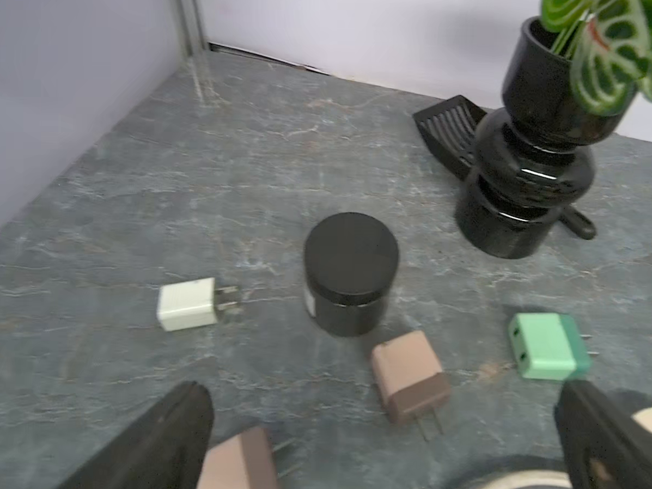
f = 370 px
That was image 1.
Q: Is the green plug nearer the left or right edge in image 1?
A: Right
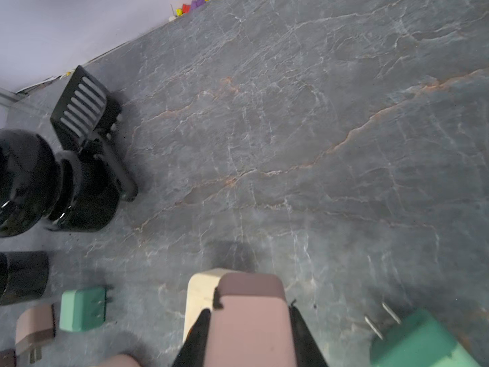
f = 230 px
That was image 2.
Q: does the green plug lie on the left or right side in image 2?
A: Left
